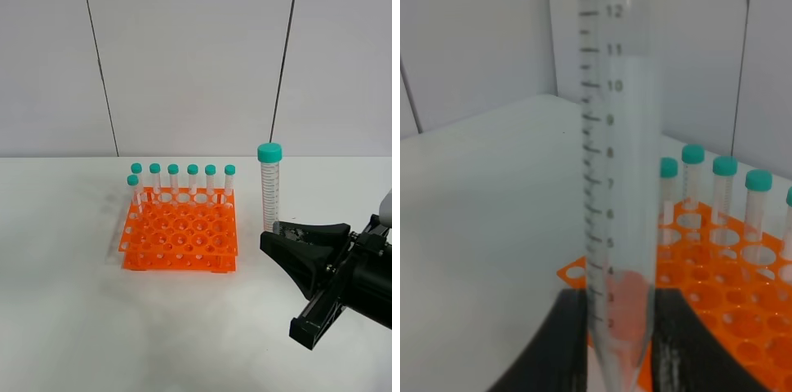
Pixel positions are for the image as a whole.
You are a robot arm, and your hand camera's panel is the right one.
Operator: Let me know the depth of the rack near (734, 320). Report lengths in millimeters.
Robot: 426 millimeters
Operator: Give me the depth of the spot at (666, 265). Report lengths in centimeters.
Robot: 48.8 centimeters
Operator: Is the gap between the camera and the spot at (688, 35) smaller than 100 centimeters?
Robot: yes
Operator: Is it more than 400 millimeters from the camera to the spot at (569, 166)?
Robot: yes
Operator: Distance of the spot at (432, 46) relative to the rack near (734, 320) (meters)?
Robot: 0.649 meters
